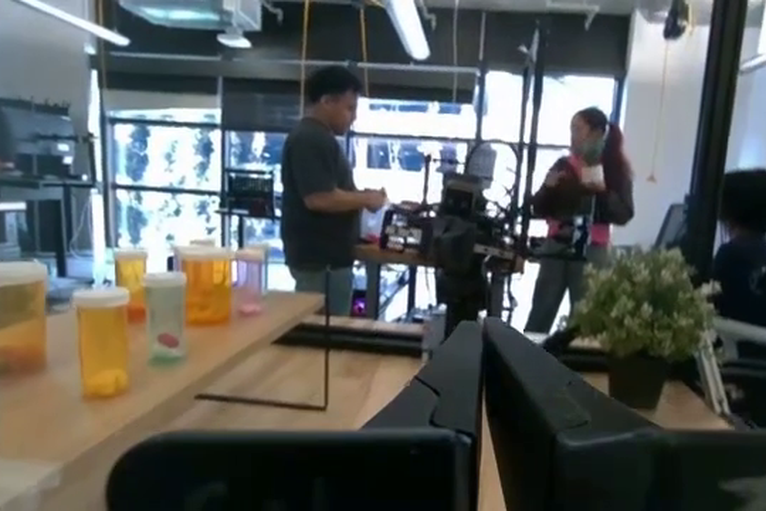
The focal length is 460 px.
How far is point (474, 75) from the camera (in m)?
4.23
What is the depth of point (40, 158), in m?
3.55
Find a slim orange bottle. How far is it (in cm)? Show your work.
Location: (100, 304)
Edge pixels: (101, 288), (101, 398)
Apparent size = 398 - 288 = 110 px
Actual size ≈ 6.4 cm
Depth = focal length * actual size / apparent size = 460 * 6.4 / 110 = 26.8 cm
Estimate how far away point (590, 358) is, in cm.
76.2
